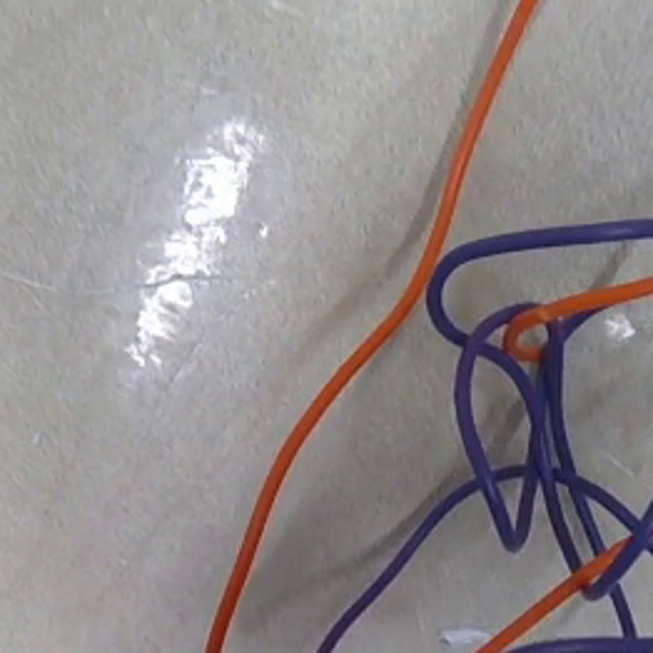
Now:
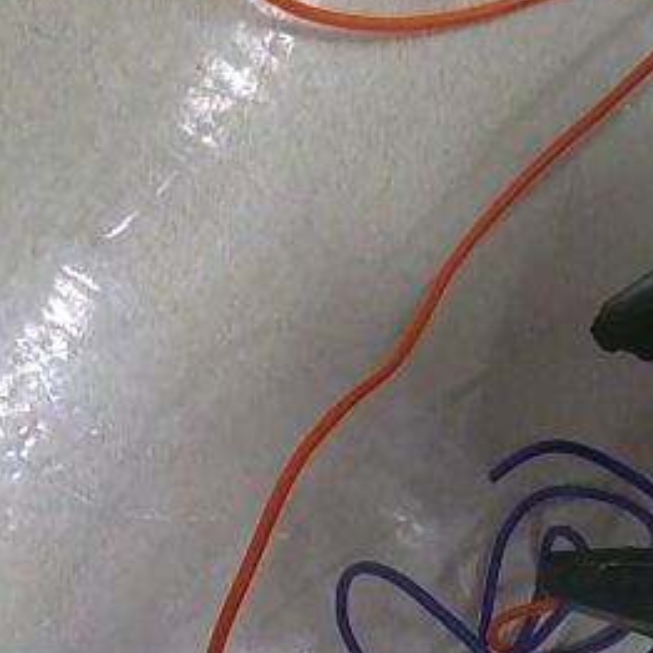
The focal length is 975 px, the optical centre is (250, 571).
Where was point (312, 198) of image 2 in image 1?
out of view
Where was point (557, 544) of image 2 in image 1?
moved
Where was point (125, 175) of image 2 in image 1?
out of view
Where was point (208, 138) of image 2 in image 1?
out of view
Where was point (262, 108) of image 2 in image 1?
out of view
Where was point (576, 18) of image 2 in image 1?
out of view
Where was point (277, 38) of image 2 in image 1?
out of view
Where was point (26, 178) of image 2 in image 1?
out of view
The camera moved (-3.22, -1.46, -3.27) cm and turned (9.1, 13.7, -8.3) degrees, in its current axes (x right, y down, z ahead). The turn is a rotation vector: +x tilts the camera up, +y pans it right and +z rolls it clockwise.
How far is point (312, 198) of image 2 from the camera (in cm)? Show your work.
Same point in image 1: out of view, so can't triangulate
Depth ≈ 15.7 cm
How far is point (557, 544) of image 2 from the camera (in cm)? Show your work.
Same point in image 1: it moved, so can't triangulate
Depth ≈ 17.3 cm
